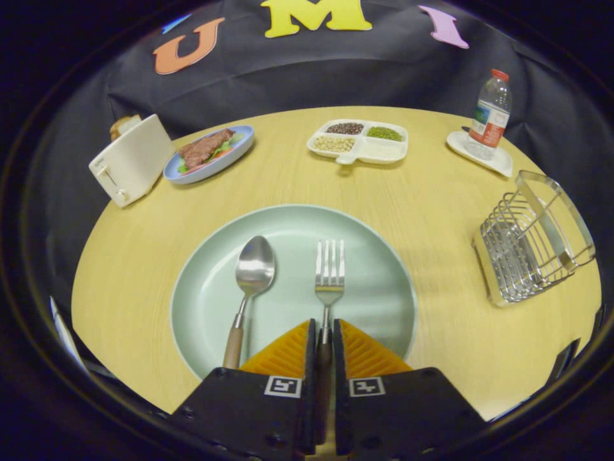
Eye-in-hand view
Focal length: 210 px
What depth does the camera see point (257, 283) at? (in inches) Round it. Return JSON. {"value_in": 7}
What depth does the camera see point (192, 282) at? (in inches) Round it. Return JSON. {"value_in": 7}
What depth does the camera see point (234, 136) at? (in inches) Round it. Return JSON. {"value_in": 15}
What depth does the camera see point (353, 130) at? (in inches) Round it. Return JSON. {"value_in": 13}
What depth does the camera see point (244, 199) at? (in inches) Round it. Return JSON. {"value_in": 10}
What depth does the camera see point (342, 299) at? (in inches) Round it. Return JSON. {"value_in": 6}
